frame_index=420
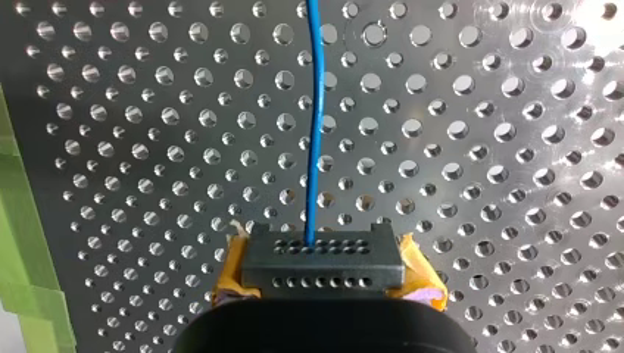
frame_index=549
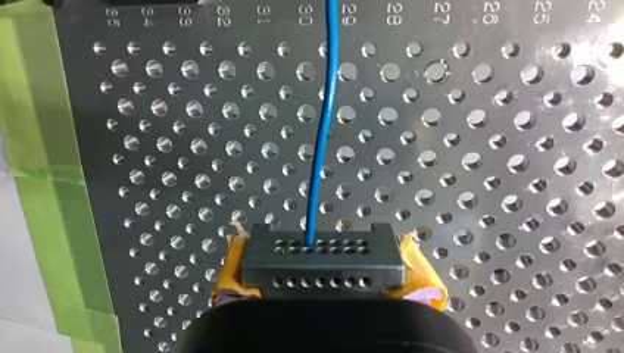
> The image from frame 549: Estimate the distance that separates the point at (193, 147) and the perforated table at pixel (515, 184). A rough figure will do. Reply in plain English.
6 inches or so.
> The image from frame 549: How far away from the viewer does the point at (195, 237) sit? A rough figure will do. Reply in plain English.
Roughly 10 inches from the viewpoint.
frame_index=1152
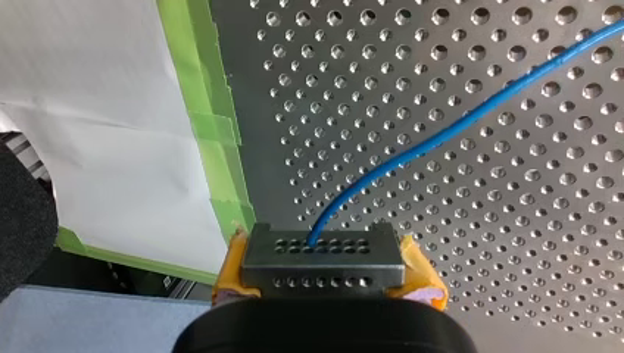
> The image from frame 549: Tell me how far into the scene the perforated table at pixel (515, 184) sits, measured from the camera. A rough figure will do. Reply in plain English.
I'd say 8 inches.
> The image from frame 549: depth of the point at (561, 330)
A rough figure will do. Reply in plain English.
Close to 9 inches.
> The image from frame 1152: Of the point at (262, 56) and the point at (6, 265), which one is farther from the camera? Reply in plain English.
It would be the point at (6, 265).
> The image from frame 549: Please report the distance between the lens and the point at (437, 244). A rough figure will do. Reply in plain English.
It's roughly 9 inches from the lens.
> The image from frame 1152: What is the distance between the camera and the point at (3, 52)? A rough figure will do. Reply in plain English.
Around 16 inches.
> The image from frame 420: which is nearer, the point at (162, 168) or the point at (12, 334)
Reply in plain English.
Going with the point at (162, 168).
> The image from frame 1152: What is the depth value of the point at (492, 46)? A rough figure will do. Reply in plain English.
Its depth is about 9 inches.
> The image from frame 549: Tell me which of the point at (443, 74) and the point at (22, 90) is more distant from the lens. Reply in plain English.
The point at (22, 90) is the more distant one.
